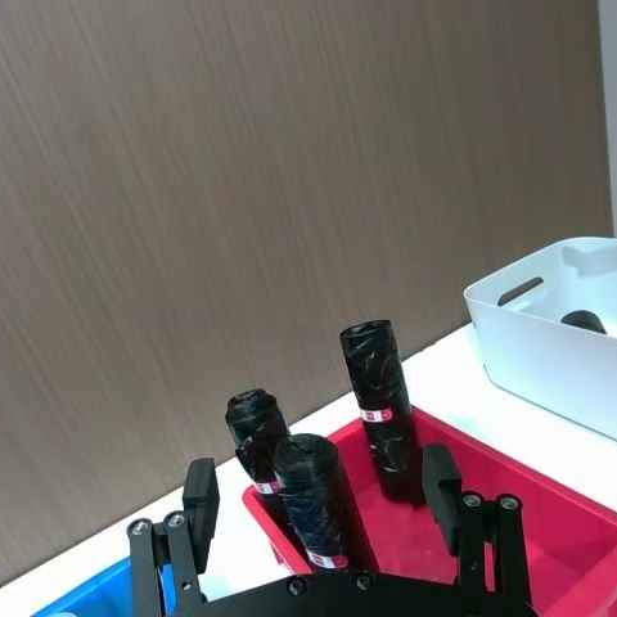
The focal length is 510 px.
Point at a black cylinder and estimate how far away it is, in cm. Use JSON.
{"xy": [315, 489], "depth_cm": 29.2}
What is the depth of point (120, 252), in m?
0.510
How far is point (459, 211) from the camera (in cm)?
69.8
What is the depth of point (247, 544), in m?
0.479
